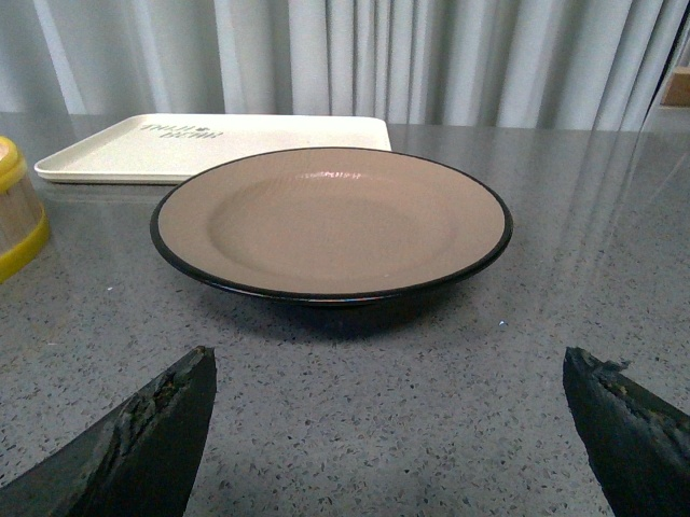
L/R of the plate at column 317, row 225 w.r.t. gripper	Left
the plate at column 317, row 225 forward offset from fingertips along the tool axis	216 millimetres
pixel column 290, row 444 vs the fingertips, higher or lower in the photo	Lower
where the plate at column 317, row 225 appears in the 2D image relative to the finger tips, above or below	Above
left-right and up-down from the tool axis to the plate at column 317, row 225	29 millimetres left, 66 millimetres down
